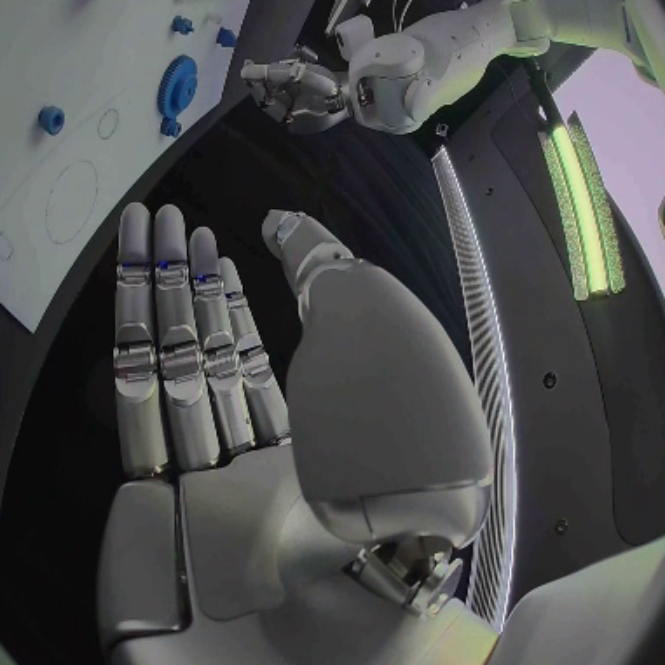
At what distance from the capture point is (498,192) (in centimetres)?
164.8

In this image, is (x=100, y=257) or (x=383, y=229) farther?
(x=383, y=229)

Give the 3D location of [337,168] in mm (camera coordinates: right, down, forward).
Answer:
(42, -656, 1081)

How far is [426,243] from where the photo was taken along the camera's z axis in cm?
156.6

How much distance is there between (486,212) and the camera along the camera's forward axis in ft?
5.670

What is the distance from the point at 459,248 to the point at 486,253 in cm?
27.7

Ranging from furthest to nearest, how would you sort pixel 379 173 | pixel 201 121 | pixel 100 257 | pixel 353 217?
pixel 379 173, pixel 353 217, pixel 201 121, pixel 100 257

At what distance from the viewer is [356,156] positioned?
1252 mm

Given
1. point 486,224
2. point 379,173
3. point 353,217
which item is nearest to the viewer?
point 353,217

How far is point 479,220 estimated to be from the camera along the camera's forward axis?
1.774 m

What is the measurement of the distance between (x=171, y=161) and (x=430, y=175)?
262.2 centimetres

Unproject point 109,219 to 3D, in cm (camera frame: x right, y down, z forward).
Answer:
(-25.6, -10.2, 18.1)

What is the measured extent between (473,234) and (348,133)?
127.1 centimetres

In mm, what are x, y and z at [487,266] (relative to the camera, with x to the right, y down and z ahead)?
(1211, -379, 1611)

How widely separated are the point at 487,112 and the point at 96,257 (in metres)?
3.234

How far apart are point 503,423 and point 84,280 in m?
1.745

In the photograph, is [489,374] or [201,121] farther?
[489,374]

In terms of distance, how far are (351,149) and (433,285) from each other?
33.24 inches

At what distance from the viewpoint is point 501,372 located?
4.335 feet

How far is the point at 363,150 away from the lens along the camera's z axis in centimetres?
133.3

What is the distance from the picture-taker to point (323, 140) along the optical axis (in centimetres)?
107.1

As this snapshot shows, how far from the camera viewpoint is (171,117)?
180 millimetres
